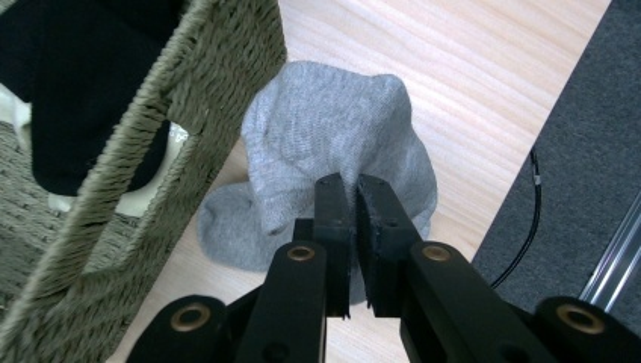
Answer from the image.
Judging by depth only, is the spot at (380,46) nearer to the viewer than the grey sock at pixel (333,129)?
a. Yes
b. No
b.

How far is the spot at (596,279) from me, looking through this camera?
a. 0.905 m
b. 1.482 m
a.

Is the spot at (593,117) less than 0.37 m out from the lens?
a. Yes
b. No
b.

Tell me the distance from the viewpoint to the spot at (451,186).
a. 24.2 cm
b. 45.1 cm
a.

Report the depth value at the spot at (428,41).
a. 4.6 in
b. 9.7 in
b.

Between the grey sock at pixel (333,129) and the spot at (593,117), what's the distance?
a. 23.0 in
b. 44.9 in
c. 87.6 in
b.

